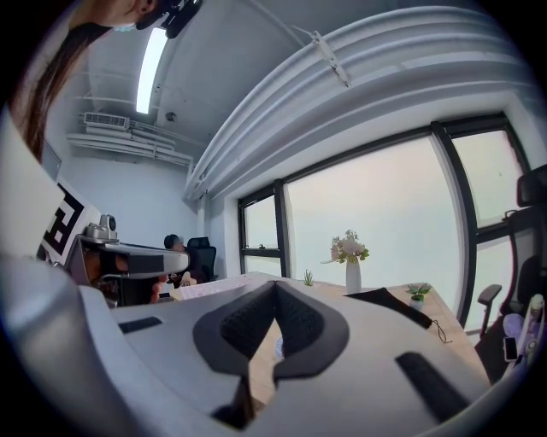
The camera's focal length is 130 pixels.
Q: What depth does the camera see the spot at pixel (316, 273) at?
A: Roughly 1230 millimetres.
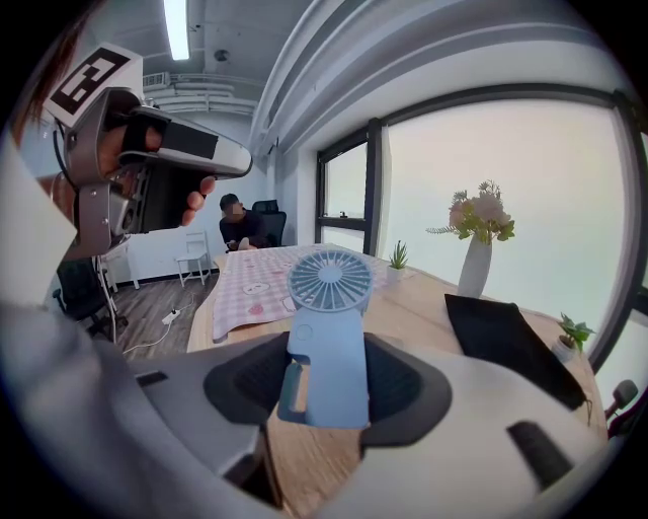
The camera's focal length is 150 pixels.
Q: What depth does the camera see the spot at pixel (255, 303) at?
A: Roughly 356 millimetres.
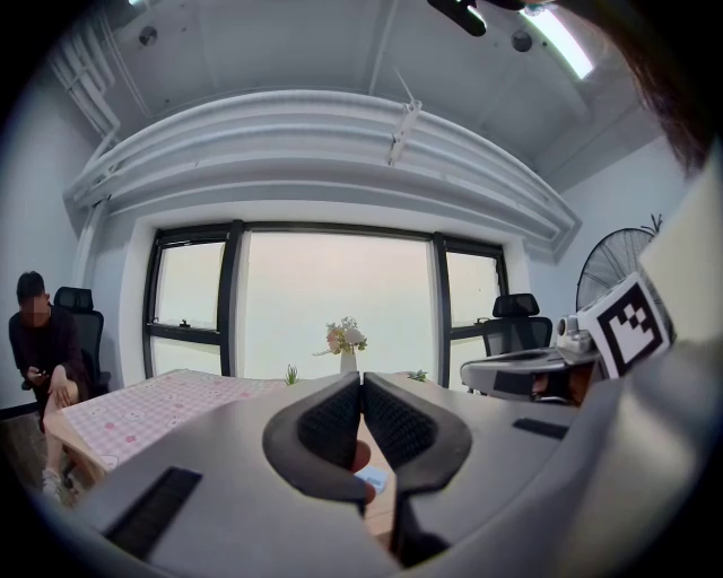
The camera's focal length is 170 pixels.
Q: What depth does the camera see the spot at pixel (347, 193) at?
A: Roughly 1038 millimetres.
